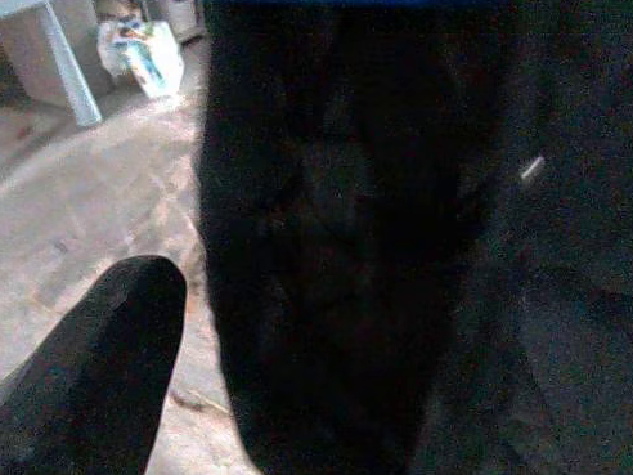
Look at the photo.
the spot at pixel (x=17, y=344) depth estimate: 103.7 cm.
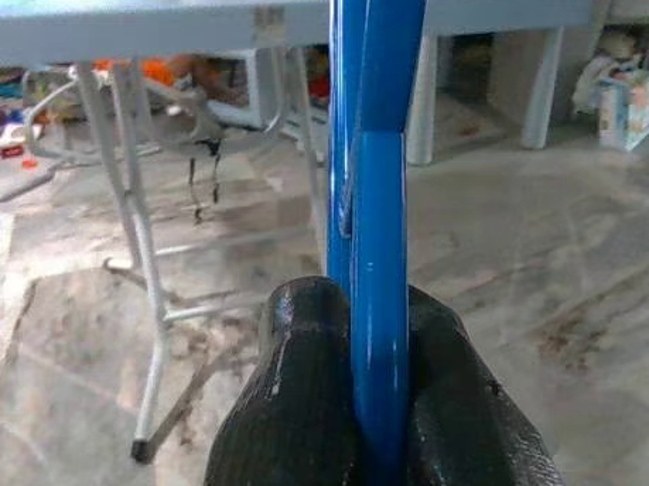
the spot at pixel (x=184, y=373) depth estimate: 109.6 cm.
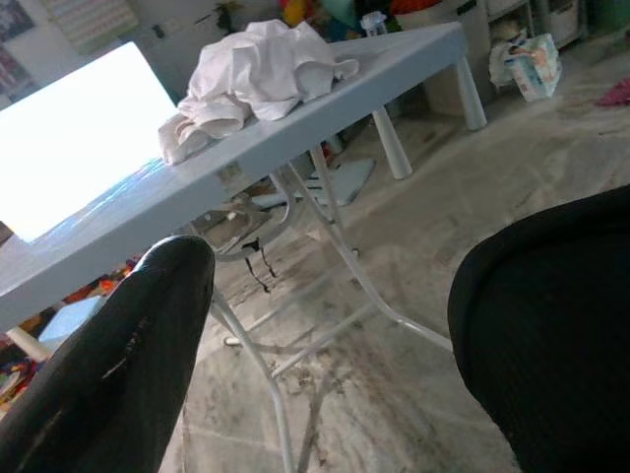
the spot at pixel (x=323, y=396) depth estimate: 102.0 cm.
